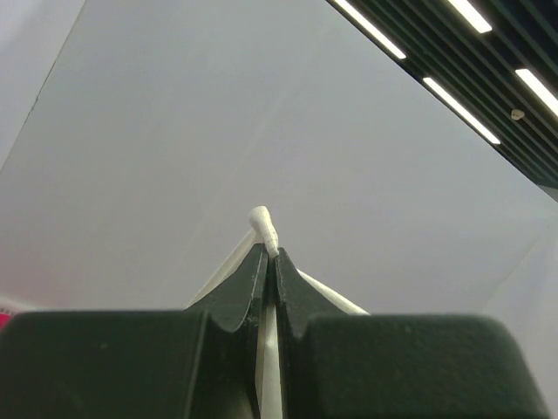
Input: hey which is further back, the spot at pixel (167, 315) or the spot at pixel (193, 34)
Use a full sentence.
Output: Depth comparison of the spot at pixel (167, 315) and the spot at pixel (193, 34): the farther is the spot at pixel (193, 34).
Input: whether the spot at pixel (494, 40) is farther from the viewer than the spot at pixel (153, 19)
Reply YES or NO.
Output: YES
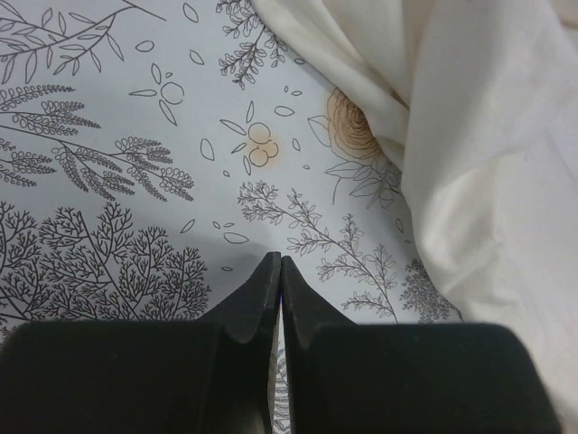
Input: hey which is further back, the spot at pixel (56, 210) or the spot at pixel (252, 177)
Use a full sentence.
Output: Depth comparison of the spot at pixel (56, 210) and the spot at pixel (252, 177): the farther is the spot at pixel (252, 177).
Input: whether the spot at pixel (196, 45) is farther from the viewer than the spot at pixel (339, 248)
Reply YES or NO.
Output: NO
